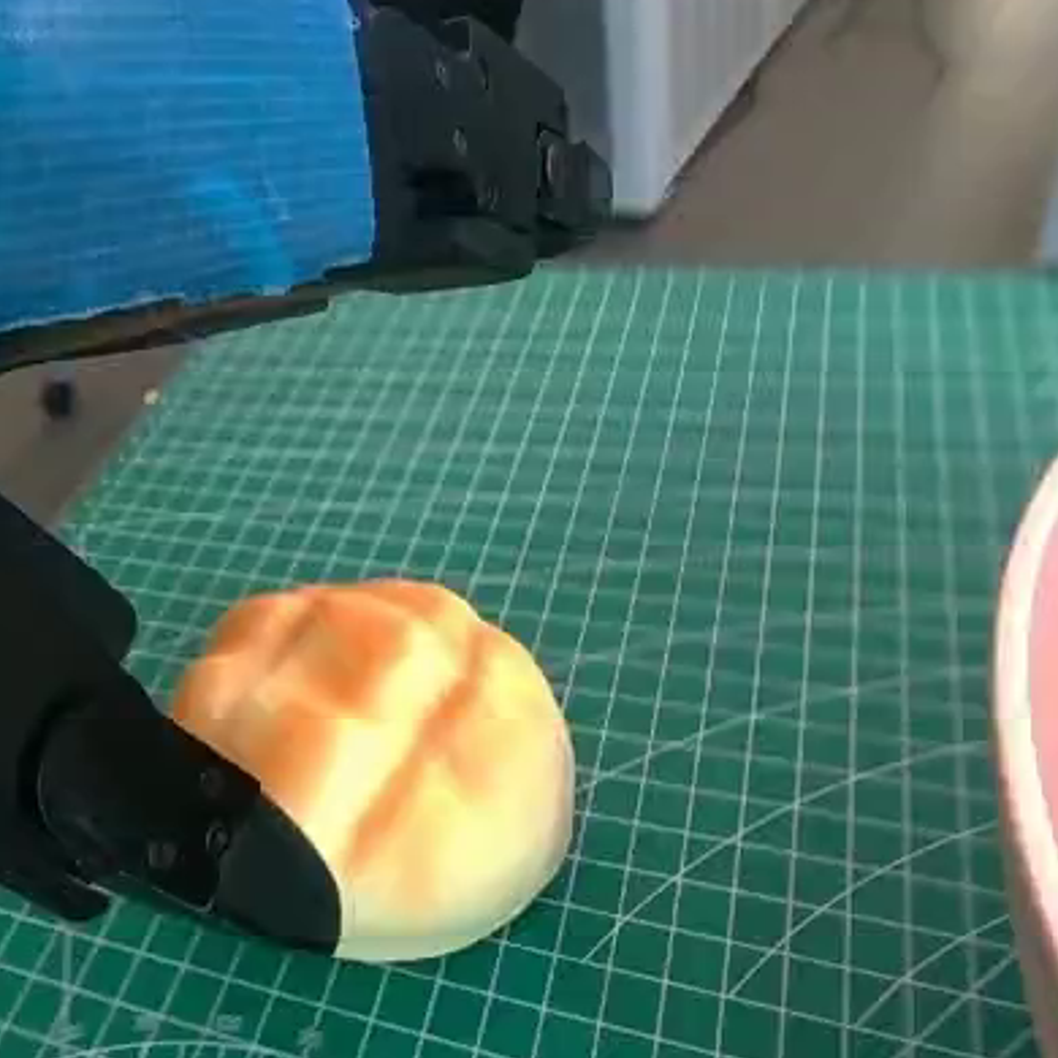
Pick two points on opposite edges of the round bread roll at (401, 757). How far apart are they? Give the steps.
Real span: about 7.3 cm
Edges: (287, 591), (511, 918)
Span in the image = sqrt((511 - 287)^2 + (918 - 591)^2) = 396 px
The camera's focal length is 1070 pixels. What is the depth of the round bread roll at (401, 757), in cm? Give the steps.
Depth = focal length * real span / span in the image = 1070 * 7.3 / 396 = 19.7 cm
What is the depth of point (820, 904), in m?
0.193
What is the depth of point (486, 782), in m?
0.182
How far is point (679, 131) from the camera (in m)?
1.549
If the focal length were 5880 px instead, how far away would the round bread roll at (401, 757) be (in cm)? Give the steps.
Depth = focal length * real span / span in the image = 5880 * 7.3 / 396 = 108.4 cm
